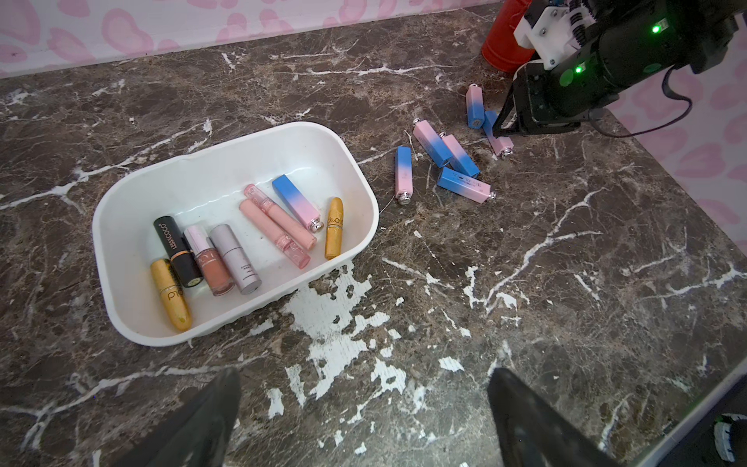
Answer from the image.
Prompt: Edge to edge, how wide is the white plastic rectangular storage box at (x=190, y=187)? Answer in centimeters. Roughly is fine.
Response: ~17 cm

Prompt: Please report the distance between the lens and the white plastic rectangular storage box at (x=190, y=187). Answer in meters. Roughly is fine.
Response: ~0.29 m

